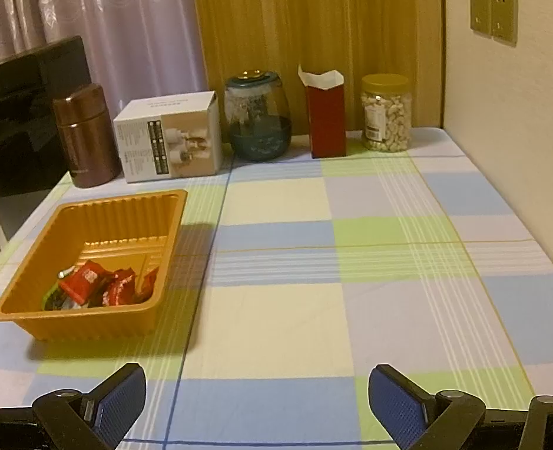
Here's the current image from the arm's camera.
Which of these is closer to the viewer: the point at (536, 350) or the point at (440, 194)?

The point at (536, 350), it seems.

Check whether the distance from the camera to the point at (151, 35) is below 2300mm.

yes

how far the point at (3, 341) from the point at (440, 194)

680mm or so.

Tell me the distance from the camera to the point at (154, 246).

About 634mm from the camera.

Camera distance of the point at (161, 277)?

About 460mm from the camera.

